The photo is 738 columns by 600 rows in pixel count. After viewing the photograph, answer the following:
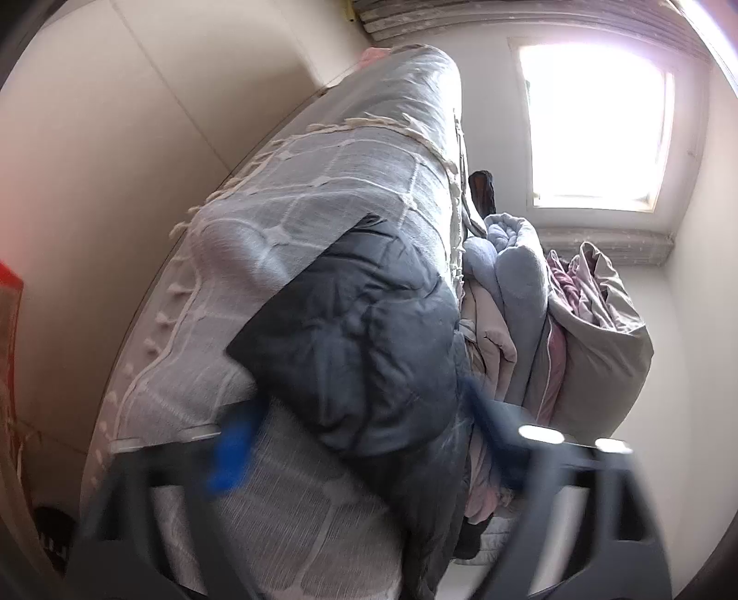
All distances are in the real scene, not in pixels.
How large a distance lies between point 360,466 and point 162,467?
59 mm

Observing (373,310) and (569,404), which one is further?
(569,404)

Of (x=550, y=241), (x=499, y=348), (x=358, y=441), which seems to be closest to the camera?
(x=358, y=441)

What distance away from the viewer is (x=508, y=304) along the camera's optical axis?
466 millimetres

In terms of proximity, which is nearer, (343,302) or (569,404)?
(343,302)

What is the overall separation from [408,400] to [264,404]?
0.05 meters

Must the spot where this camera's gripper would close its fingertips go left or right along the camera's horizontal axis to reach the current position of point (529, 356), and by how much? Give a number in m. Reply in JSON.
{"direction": "right", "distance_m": 0.294}

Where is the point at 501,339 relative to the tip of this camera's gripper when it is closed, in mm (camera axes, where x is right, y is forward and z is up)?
(218, 292, -23)

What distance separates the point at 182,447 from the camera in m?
0.06

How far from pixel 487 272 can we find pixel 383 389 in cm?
47.0

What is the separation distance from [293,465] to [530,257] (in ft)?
1.60

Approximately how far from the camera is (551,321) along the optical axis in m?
0.43

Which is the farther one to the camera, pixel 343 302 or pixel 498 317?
pixel 498 317

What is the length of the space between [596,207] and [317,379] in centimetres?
244.8

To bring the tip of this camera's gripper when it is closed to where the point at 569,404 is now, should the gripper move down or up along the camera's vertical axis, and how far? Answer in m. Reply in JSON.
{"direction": "down", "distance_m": 0.173}

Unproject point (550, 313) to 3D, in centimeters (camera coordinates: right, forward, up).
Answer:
(32.8, 43.4, -1.6)

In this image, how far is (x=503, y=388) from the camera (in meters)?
0.44

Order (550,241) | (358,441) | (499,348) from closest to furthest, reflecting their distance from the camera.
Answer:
(358,441)
(499,348)
(550,241)

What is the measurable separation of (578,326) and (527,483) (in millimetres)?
489

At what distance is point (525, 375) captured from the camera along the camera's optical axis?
18.07 inches

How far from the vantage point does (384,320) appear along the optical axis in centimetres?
9.7

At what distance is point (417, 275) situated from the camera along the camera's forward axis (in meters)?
0.11

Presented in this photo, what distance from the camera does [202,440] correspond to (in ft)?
0.21

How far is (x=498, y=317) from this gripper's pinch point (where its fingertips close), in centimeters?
38.8

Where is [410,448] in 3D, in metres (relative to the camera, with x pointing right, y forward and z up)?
(0.014, 0.079, -0.044)

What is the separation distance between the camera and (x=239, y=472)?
67 millimetres

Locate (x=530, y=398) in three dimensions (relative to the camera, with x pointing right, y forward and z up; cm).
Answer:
(33.0, 48.4, -19.0)
